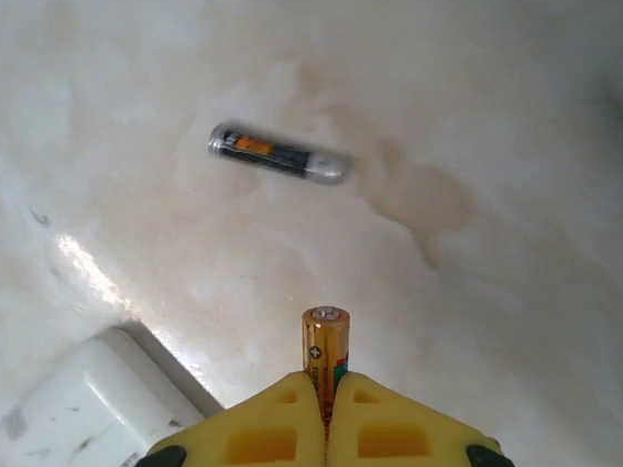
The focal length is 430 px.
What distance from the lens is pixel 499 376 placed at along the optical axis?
0.469 ft

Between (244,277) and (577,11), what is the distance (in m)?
0.139

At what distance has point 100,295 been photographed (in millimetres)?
149

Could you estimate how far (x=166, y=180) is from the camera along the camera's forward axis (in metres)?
0.147

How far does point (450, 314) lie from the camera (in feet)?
0.469

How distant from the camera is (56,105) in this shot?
14.8 centimetres

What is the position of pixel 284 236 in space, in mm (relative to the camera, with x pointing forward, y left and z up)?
(145, 9, -1)

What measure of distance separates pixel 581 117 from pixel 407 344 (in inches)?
3.69

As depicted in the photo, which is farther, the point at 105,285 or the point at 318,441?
the point at 105,285

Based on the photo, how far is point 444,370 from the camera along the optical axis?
0.472 feet

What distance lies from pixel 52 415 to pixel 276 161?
10.5 centimetres

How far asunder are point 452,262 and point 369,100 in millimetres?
60

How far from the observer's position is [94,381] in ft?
0.445

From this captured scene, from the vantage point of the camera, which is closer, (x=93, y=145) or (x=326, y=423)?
(x=326, y=423)

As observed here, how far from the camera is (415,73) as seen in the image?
0.141 metres

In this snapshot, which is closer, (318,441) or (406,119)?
(318,441)

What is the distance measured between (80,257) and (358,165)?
0.099 m

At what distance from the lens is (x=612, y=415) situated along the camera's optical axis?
141 millimetres

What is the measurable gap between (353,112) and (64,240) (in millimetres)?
108

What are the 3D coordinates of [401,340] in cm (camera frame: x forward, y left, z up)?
(14.4, -3.0, -3.6)

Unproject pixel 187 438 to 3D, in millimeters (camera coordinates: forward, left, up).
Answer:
(66, 19, -31)
